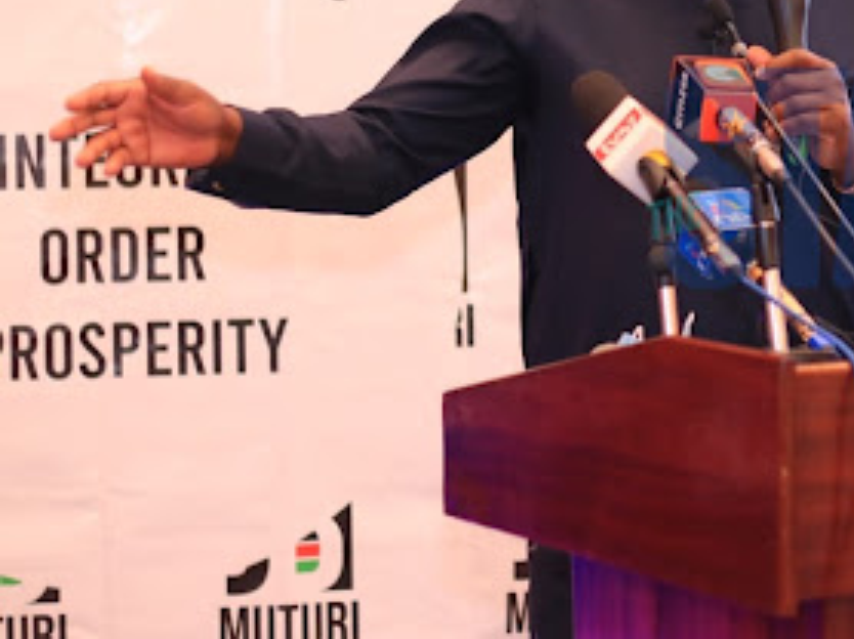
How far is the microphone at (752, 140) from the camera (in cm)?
383.6
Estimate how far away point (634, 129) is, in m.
3.837
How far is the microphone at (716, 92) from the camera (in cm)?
393.6
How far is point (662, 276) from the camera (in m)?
3.829
